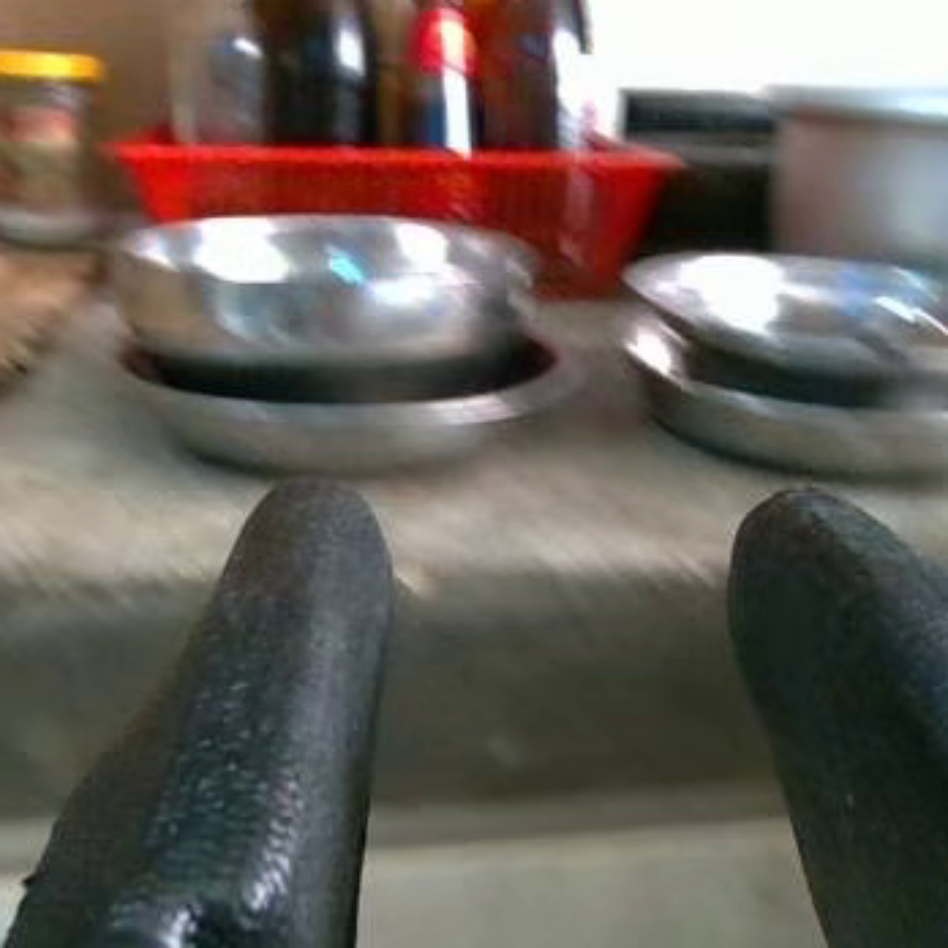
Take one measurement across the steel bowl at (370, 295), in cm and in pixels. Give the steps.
Actual span ≈ 14.2 cm
Opposite edges: (115, 295), (529, 295)
Span in the image = 529 - 115 = 414 px
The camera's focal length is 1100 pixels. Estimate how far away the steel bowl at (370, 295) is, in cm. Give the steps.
Depth = focal length * actual span / span in the image = 1100 * 14.2 / 414 = 37.7 cm
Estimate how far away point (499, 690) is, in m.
0.32
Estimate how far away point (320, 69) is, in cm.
63.2
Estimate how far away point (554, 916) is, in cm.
34.8
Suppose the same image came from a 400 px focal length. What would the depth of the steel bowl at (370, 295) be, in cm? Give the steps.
Depth = focal length * actual span / span in the image = 400 * 14.2 / 414 = 13.7 cm
